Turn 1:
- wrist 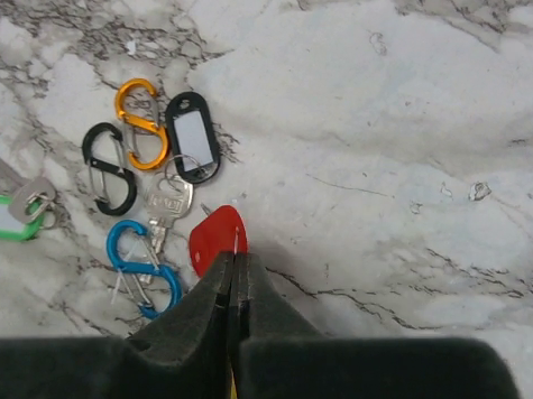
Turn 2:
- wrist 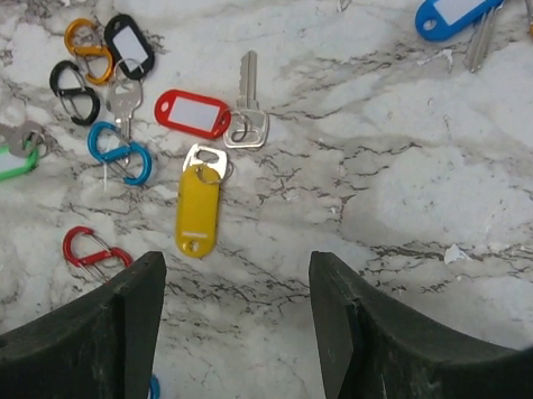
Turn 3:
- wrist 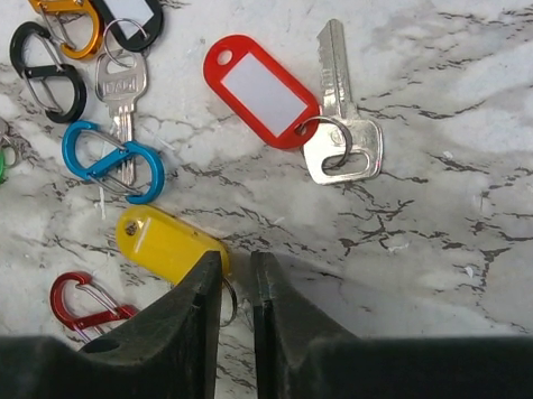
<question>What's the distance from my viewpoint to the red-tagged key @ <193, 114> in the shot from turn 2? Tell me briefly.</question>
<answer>Looks like 24.0 cm.</answer>
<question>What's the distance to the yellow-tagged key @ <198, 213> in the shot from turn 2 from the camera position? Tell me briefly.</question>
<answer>Somewhere near 22.9 cm.</answer>
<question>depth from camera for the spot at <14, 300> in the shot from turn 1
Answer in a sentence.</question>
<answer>I'd say 21.5 cm.</answer>
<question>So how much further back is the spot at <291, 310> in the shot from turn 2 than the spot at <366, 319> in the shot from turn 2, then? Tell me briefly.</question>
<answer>12.4 cm farther.</answer>
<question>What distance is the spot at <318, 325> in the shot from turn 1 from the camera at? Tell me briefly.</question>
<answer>Roughly 17.7 cm.</answer>
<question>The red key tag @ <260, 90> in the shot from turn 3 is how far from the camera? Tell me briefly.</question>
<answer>Roughly 14.9 cm.</answer>
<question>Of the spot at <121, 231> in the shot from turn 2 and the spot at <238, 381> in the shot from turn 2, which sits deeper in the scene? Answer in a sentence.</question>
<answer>The farther one is the spot at <121, 231> in the shot from turn 2.</answer>
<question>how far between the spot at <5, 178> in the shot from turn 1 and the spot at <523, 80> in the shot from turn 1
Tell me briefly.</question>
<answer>About 25.2 cm apart.</answer>
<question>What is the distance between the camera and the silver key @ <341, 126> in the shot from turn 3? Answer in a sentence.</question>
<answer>I'd say 14.0 cm.</answer>
